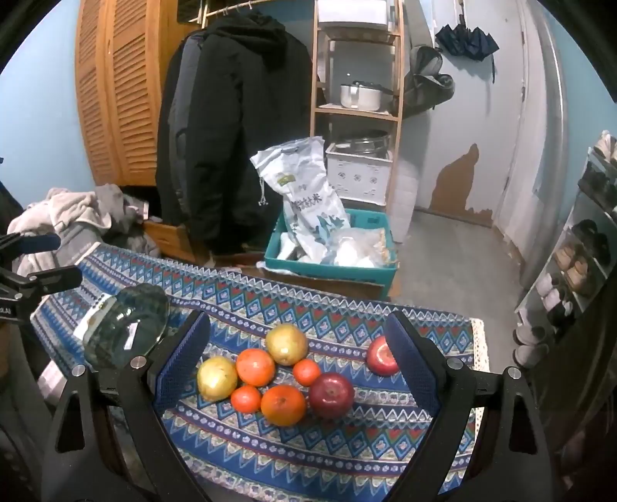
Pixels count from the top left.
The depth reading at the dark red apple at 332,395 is 29.1 cm.
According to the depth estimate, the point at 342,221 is 73.5 cm from the camera.
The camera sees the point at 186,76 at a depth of 52.9 cm.
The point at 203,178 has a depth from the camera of 63.2 cm.
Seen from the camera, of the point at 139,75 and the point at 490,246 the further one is the point at 490,246.
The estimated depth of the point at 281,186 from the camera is 60.7 cm.
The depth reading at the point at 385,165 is 69.6 cm.
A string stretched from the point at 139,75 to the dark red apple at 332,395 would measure 110.9 cm.
